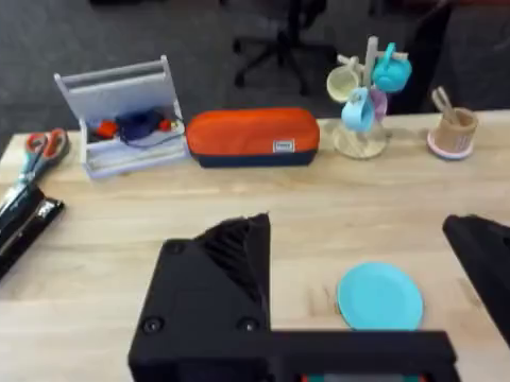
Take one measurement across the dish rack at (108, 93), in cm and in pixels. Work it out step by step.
Physical size ≈ 18.4 cm
Edge pixels: (79, 125), (177, 104)
Size in the image = √((177 − 79)² + (125 − 104)²) = 100 px
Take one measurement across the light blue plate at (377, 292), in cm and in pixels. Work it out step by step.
Physical size ≈ 11.4 cm
Edge pixels: (337, 296), (420, 296)
Size in the image = 420 − 337 = 83 px
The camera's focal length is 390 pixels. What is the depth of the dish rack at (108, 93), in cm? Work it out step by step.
Distance from the camera = focal length × physical size ÷ size in the image = 390 × 18.4 ÷ 100 = 71.8 cm
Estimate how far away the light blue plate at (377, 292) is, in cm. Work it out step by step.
Distance from the camera = focal length × physical size ÷ size in the image = 390 × 11.4 ÷ 83 = 53.6 cm
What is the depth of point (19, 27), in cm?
292.6
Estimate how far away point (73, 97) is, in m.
0.672
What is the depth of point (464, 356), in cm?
49.1
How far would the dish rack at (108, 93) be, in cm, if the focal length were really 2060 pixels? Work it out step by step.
Distance from the camera = focal length × physical size ÷ size in the image = 2060 × 18.4 ÷ 100 = 379.0 cm
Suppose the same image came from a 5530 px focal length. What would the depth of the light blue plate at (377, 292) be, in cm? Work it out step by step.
Distance from the camera = focal length × physical size ÷ size in the image = 5530 × 11.4 ÷ 83 = 759.5 cm
